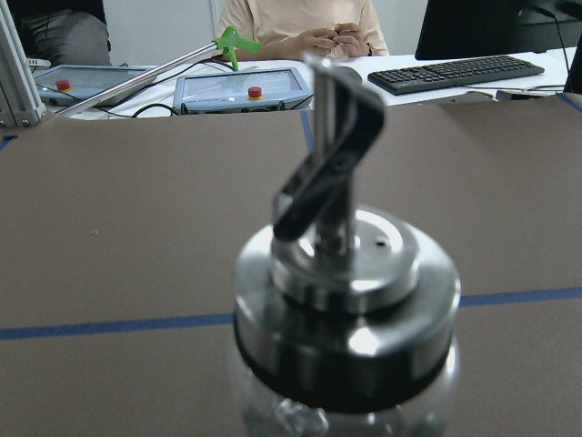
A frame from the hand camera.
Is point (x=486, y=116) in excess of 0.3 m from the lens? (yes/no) Yes.
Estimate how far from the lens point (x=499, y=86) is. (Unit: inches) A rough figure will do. 40
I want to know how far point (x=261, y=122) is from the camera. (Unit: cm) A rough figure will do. 60
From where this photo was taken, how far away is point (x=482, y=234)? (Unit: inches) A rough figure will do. 15
